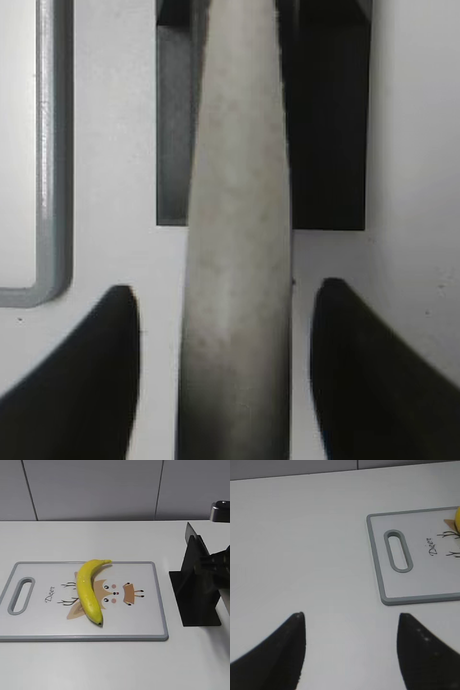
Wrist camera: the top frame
In the wrist camera frame, the gripper points at the knife handle located at (237, 240) by going up.
